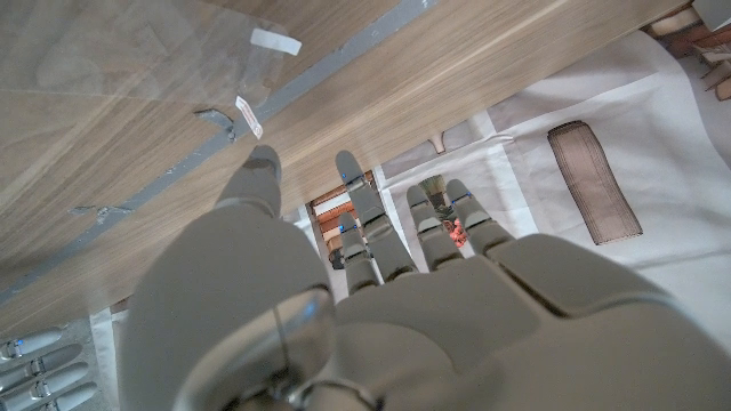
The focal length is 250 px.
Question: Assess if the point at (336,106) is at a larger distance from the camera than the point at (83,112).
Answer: Yep

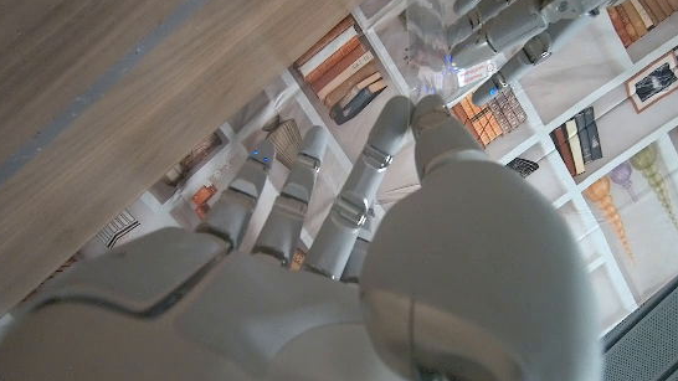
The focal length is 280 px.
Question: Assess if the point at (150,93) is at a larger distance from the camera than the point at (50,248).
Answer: Nope

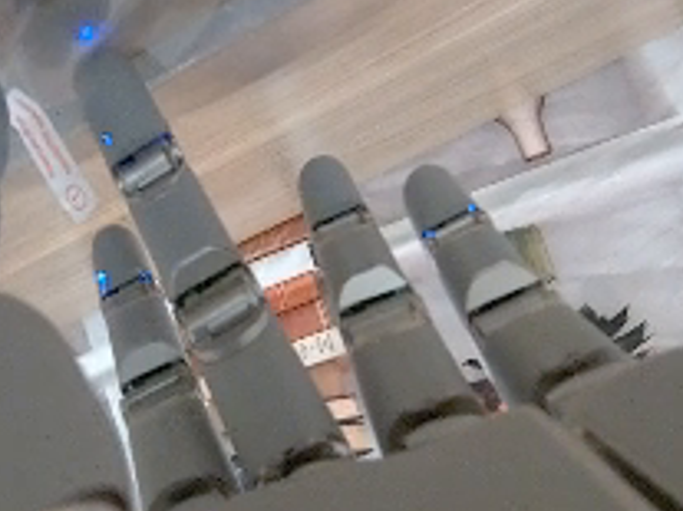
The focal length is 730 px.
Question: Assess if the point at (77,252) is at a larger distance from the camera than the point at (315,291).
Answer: Nope

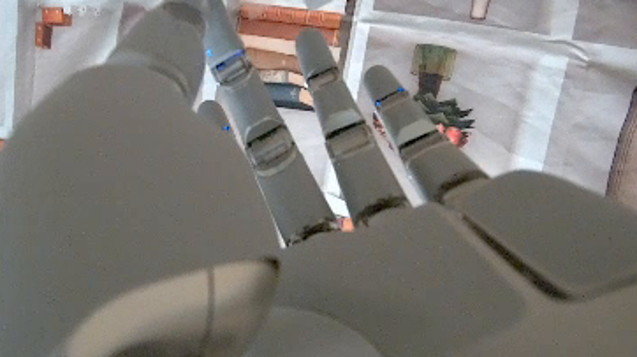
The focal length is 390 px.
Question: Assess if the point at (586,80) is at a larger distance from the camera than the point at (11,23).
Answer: Nope

